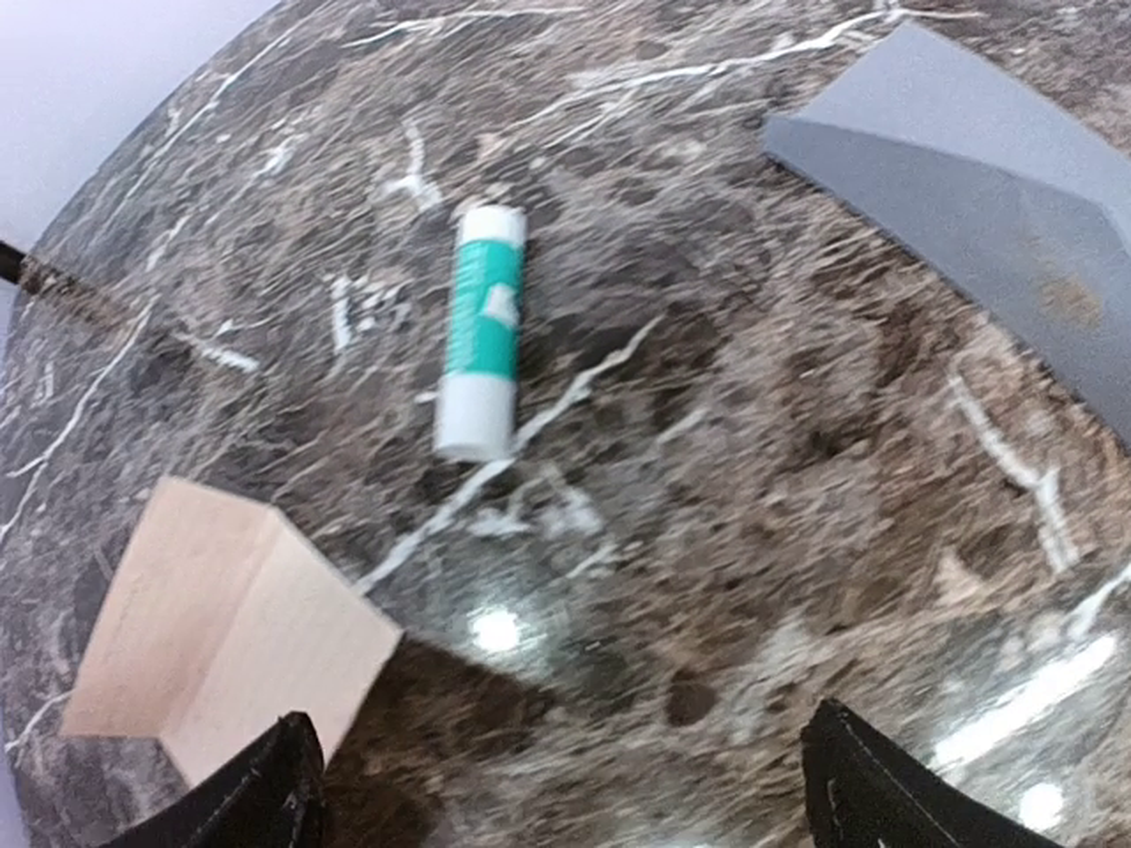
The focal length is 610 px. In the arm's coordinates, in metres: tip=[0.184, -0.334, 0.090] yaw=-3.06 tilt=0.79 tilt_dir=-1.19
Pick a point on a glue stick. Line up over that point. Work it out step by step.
Glue stick: pixel (481, 370)
Spot straight below the gripper: (642, 695)
Gap right in the image ≈ -0.042 m
Gap up in the image ≈ 0.099 m
Image right, in the arm's axes = (cos(yaw), sin(yaw)) = (cos(-3.06), sin(-3.06)) = (-0.997, -0.082)
Image up, in the arm's axes = (-sin(yaw), cos(yaw)) = (0.082, -0.997)
Move = gap right * image right + gap up * image up = -0.042 * (-0.997, -0.082) + 0.099 * (0.082, -0.997) = (0.050, -0.095) m
New position = tip + move = (0.184, -0.334) + (0.050, -0.095) = (0.234, -0.429) m
Distance to move = sqrt(0.050^2 + (-0.095)^2) = 0.107 m
Lined up to begin with (within 0.02 m)? 0.107 >= 0.02, so no
